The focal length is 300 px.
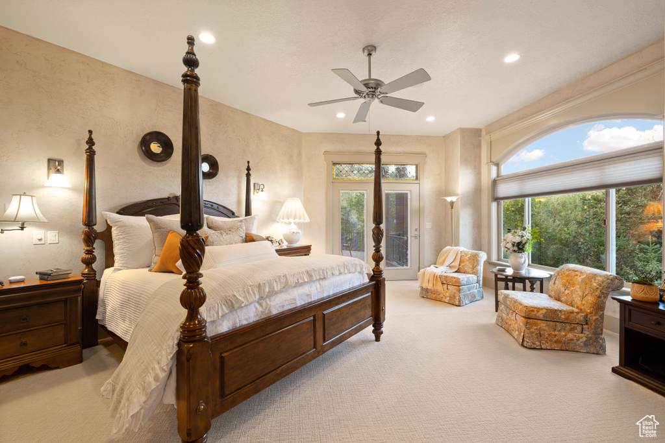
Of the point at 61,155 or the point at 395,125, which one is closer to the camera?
the point at 61,155

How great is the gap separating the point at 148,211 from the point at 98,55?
1631 millimetres

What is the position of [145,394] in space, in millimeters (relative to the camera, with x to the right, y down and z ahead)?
(-874, 812, 1409)

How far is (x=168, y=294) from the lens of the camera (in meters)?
1.69

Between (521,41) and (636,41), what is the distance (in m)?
1.14

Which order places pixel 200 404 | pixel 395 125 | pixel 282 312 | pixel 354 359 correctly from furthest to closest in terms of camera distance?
pixel 395 125
pixel 354 359
pixel 282 312
pixel 200 404

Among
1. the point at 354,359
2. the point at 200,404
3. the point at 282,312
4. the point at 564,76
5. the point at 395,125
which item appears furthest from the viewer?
the point at 395,125

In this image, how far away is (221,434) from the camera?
1.73 metres

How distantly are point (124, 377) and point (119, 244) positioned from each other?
1.73 metres

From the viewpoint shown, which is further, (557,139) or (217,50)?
(557,139)

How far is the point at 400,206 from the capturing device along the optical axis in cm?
606

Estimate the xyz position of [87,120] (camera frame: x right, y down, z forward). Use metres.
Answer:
(-2.49, -1.03, 3.05)

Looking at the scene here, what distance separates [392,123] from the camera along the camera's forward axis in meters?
5.29

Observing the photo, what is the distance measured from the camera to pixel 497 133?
5.07 metres

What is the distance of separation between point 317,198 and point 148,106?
10.1 ft

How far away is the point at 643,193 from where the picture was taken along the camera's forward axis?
10.4 feet

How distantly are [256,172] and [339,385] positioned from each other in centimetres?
352

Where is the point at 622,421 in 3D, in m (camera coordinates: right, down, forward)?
(1.74, 1.21, 1.81)

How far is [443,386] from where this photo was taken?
2.21m

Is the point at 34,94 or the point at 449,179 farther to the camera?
the point at 449,179

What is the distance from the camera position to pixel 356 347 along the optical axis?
291 cm

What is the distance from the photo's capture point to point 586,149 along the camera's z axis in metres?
3.75

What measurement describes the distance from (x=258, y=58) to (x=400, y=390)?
329 centimetres
